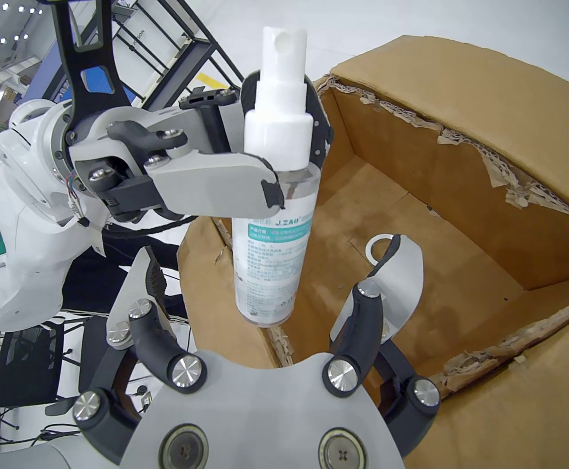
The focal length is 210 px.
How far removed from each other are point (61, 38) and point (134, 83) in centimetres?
399.1

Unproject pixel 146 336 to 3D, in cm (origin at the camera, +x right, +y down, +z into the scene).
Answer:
(-4.2, 3.6, 7.0)

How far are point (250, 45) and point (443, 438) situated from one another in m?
2.929

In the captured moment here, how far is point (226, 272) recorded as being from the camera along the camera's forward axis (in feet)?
0.786

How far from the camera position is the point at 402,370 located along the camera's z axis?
7.5 cm

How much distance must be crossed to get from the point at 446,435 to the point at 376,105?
0.273 m

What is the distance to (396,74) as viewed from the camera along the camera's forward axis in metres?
0.192

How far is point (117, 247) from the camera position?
73.7 cm

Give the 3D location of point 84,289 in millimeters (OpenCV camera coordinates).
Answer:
(-571, 187, 628)

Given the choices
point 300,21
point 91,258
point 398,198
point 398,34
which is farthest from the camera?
point 300,21

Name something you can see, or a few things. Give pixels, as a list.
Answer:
- bottle (276, 221)
- ring (377, 249)

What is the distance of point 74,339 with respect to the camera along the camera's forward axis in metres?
1.858

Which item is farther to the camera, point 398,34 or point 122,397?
point 398,34

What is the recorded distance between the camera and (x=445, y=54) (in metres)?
0.180

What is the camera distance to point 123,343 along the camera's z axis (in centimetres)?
7.5

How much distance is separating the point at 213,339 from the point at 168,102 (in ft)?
3.862

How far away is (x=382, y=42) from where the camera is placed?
1.259 meters

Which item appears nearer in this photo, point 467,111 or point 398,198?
point 467,111
